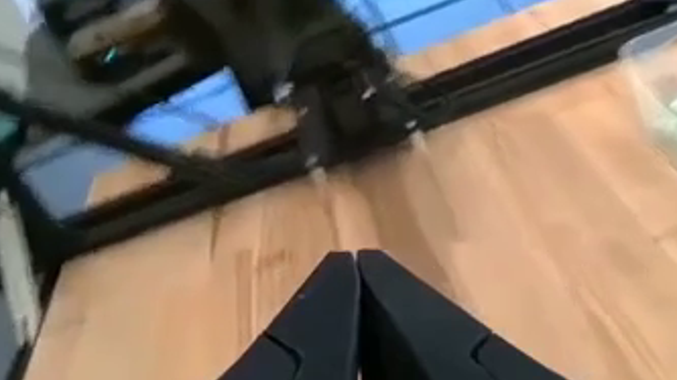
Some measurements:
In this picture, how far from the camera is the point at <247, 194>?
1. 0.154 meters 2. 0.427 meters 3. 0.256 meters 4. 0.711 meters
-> 4
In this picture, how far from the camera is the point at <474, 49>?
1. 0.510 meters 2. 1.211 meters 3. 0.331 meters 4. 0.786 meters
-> 4
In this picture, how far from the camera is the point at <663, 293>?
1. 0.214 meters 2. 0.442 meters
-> 2
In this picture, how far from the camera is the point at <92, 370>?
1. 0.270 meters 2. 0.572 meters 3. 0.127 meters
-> 2
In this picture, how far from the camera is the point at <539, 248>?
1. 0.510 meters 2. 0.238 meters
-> 1
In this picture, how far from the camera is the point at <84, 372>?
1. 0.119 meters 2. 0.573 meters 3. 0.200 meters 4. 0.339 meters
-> 2
